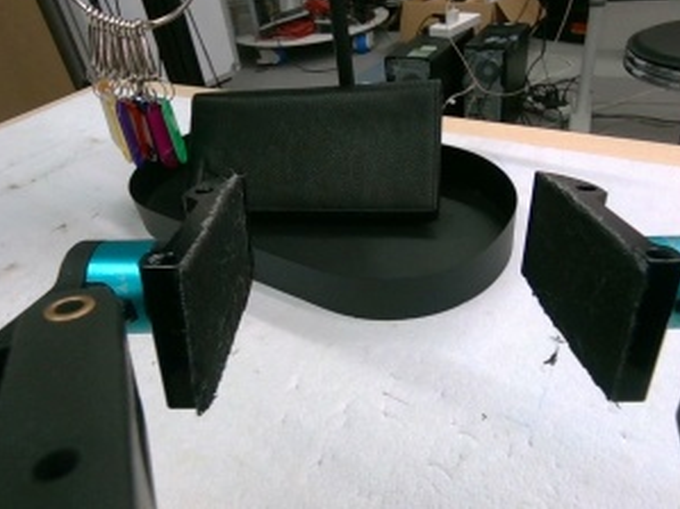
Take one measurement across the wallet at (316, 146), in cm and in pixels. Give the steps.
Real size ~ 8.7 cm
Opposite edges: (316, 89), (316, 212)
Size in pixels = 212 - 89 = 123 px
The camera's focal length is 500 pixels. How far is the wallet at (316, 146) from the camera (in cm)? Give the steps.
Distance = focal length * real size / size in pixels = 500 * 8.7 / 123 = 35.4 cm
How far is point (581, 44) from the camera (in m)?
2.423
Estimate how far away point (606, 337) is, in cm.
8.3
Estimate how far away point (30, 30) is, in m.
1.724
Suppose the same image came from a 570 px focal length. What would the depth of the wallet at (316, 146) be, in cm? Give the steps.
Distance = focal length * real size / size in pixels = 570 * 8.7 / 123 = 40.3 cm
